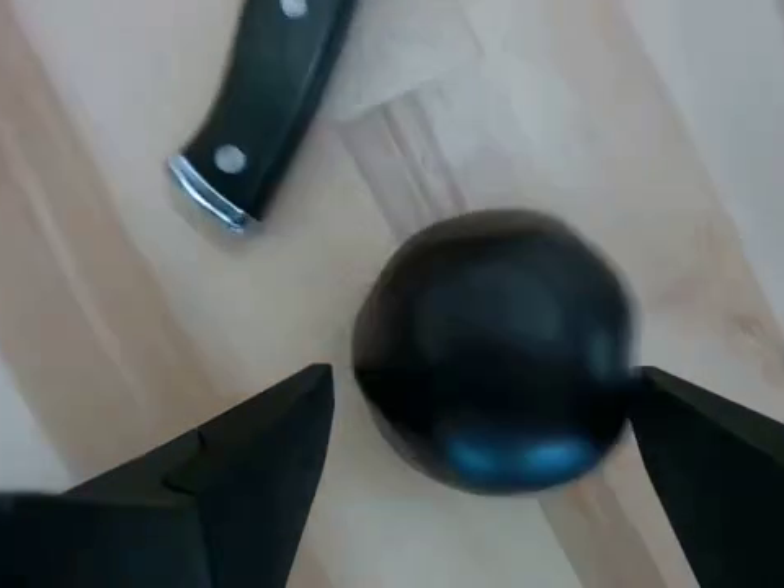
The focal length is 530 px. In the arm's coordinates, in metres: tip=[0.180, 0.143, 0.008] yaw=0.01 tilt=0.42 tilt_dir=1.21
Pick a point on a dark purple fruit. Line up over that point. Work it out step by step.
Dark purple fruit: at (494, 347)
Going straight down, the gripper lands at: (486, 385)
Error right in the picture ≈ -0.005 m
Error up in the picture ≈ 0.009 m
Picture right, in the arm's axes = (cos(yaw), sin(yaw)) = (cos(0.01), sin(0.01)) = (1.000, 0.010)
Picture up, in the arm's axes = (-sin(yaw), cos(yaw)) = (-0.010, 1.000)
Move = error right · picture right + error up · picture up = -0.005 · (1.000, 0.010) + 0.009 · (-0.010, 1.000) = (-0.005, 0.009) m
Goal = tip + move = (0.180, 0.143) + (-0.005, 0.009) = (0.175, 0.152) m
Distance to move = √((-0.005)² + 0.009²) = 0.010 m
Lined up before the move (within 0.02 m)? 0.010 < 0.02, so yes
